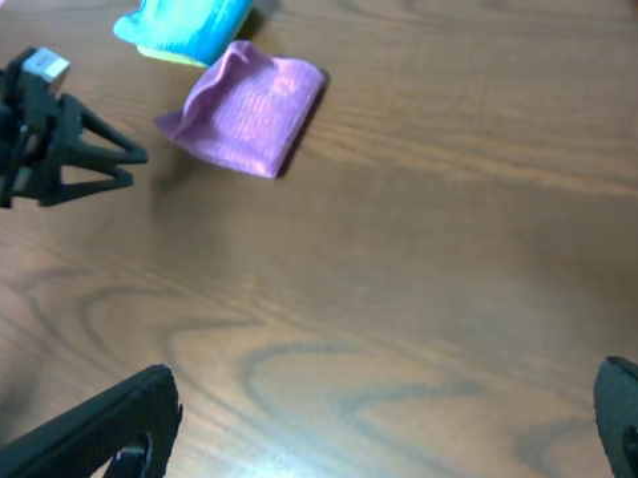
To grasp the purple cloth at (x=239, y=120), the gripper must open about 116 mm.
